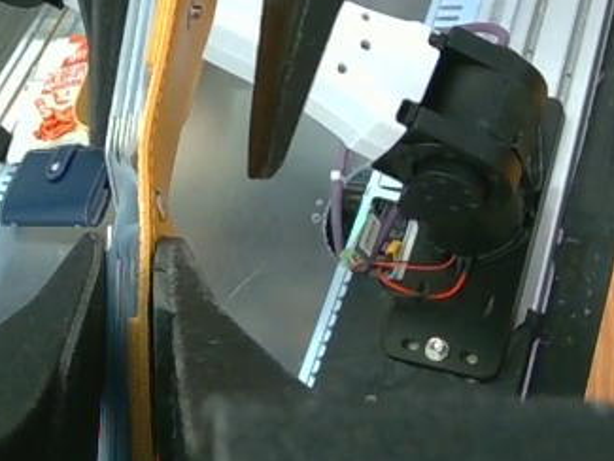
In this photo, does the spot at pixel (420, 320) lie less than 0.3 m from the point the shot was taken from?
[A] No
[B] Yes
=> A
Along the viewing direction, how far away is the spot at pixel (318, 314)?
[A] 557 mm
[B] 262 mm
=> A
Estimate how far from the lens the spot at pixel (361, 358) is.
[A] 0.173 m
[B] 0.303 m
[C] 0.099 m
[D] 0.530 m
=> D
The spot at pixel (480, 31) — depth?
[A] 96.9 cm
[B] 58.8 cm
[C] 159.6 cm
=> B
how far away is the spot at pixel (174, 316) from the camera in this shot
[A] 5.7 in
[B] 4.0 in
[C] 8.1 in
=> B
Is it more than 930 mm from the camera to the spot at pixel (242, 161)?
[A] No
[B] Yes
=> A
